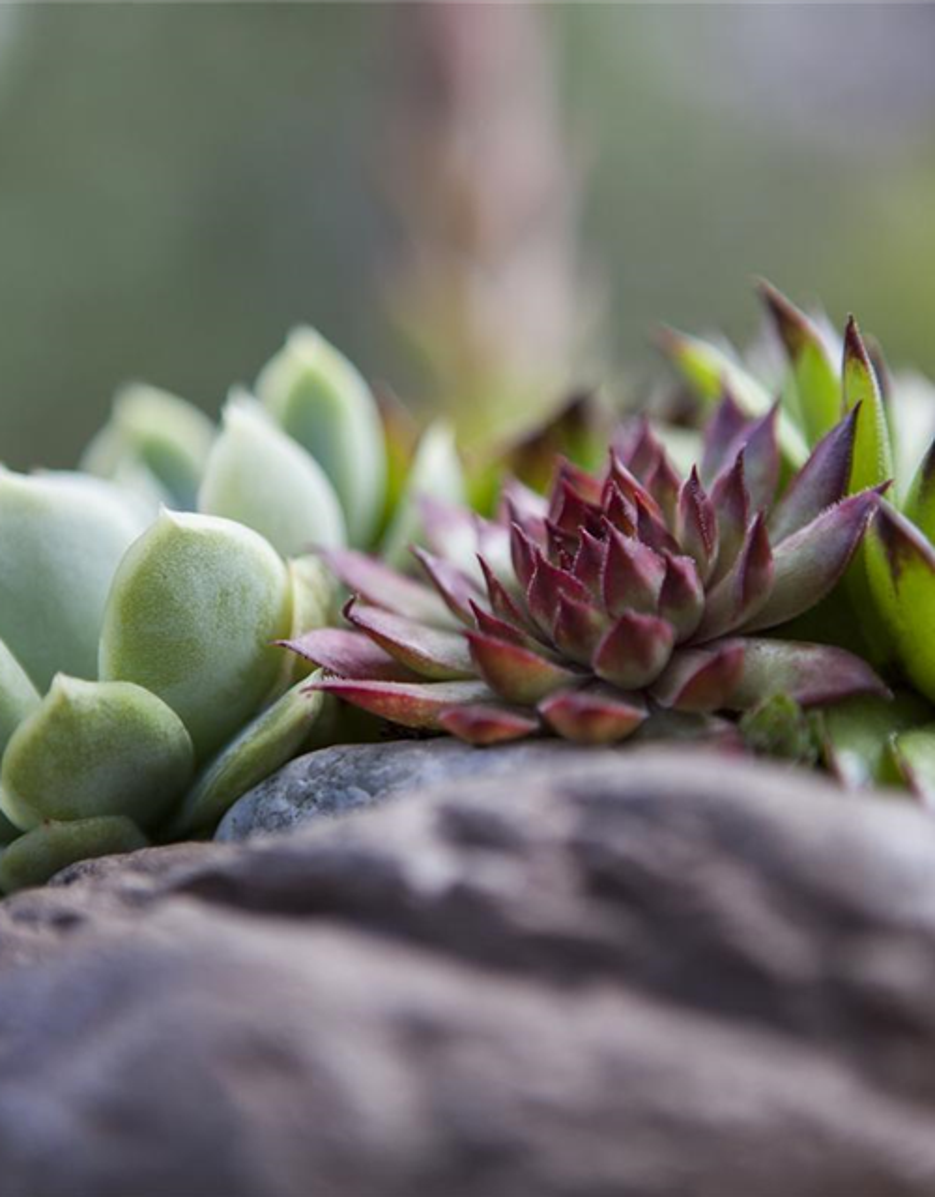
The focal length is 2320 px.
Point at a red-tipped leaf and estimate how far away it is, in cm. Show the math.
Position in the image: (593, 715)
Endpoints: (539, 711), (646, 717)
Size in pixels = √((646 - 539)² + (717 - 711)²) = 107 px
Actual size ≈ 1.1 cm
Distance from the camera = focal length · actual size / size in pixels = 2320 · 1.1 / 107 = 23.9 cm
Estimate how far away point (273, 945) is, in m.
0.210
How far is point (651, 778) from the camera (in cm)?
21.5
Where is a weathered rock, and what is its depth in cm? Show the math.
Position in the image: (373, 780)
Endpoints: (227, 814), (567, 743)
Size in pixels = √((567 - 227)² + (814 - 743)²) = 347 px
Actual size ≈ 3.8 cm
Distance from the camera = focal length · actual size / size in pixels = 2320 · 3.8 / 347 = 25.4 cm
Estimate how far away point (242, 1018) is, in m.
0.206
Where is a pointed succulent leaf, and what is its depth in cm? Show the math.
Position in the image: (199, 621)
Endpoints: (189, 515), (208, 754)
Size in pixels = √((208 - 189)² + (754 - 515)²) = 240 px
Actual size ≈ 2.8 cm
Distance from the camera = focal length · actual size / size in pixels = 2320 · 2.8 / 240 = 27.1 cm
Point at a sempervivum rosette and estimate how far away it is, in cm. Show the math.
Position in the image: (610, 597)
Endpoints: (318, 681), (863, 530)
Size in pixels = √((863 - 318)² + (681 - 530)²) = 566 px
Actual size ≈ 6.2 cm
Distance from the camera = focal length · actual size / size in pixels = 2320 · 6.2 / 566 = 25.4 cm
